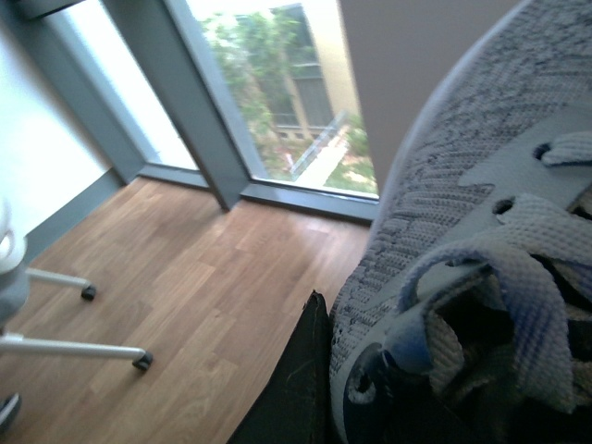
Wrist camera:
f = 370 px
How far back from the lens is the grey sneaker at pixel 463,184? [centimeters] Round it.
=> 9
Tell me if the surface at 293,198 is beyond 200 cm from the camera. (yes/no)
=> no
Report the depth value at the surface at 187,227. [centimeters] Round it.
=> 158
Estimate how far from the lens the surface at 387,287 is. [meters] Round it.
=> 0.08
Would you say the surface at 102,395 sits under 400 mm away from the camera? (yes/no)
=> no
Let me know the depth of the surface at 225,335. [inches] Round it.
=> 43
